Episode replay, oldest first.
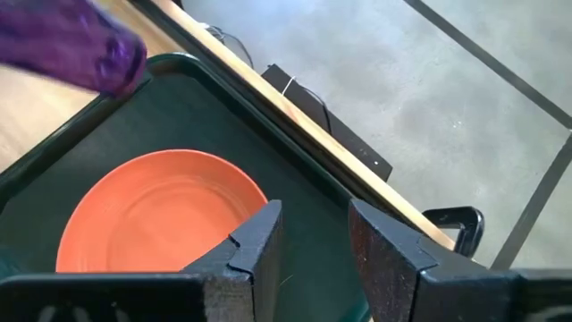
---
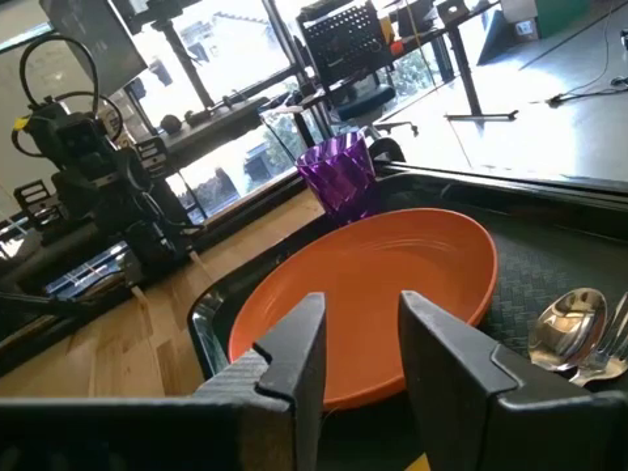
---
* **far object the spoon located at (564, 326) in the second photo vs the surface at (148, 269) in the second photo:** The surface at (148, 269) in the second photo.
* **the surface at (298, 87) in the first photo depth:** 81.0 cm.
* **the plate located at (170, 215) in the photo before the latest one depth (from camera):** 37.1 cm.
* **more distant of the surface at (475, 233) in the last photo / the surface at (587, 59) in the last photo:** The surface at (587, 59) in the last photo.
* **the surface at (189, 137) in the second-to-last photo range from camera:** 40.2 cm.
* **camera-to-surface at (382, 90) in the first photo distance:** 139.0 cm.
